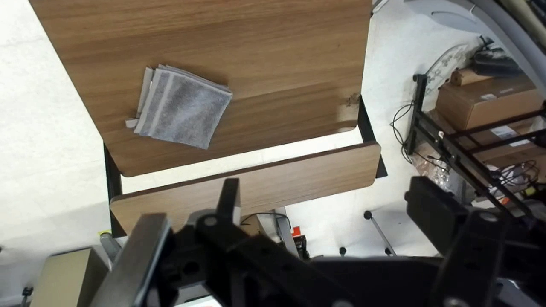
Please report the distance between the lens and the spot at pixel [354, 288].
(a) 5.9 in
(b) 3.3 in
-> b
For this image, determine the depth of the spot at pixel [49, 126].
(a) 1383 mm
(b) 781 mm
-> a
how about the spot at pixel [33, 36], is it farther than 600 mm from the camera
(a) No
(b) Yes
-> b
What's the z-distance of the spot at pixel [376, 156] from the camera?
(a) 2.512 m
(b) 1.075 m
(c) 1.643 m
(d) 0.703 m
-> d
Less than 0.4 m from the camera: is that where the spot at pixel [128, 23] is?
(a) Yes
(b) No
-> b
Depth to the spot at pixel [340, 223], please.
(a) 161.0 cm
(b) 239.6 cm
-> b
